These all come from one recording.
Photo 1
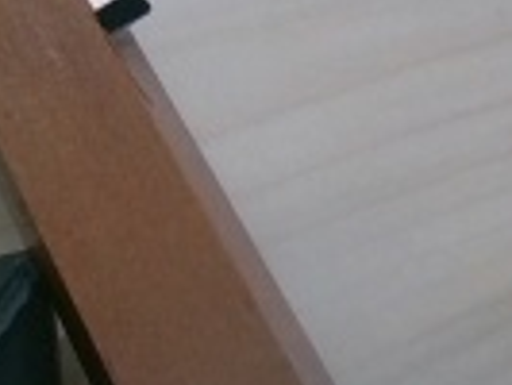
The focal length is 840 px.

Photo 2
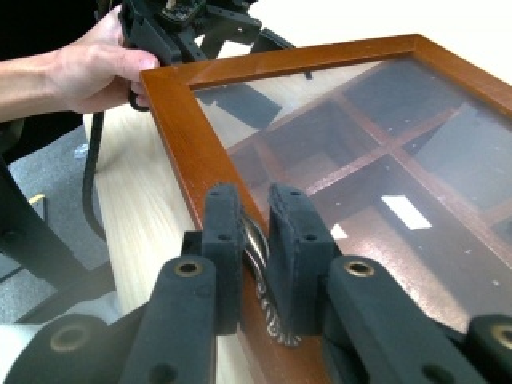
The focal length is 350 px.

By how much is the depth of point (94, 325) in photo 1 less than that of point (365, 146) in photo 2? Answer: 0.124 m
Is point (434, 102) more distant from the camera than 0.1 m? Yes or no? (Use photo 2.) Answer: Yes
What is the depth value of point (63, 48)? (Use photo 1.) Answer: 0.095 m
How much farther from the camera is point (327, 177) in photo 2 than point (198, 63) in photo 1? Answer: 0.035 m
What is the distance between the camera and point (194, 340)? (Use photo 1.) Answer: 0.080 m
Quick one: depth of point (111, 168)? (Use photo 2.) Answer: 0.365 m
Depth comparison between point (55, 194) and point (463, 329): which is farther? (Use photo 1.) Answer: Point (463, 329)
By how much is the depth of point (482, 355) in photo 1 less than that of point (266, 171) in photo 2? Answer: 0.038 m
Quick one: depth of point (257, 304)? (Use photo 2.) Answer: 0.100 m
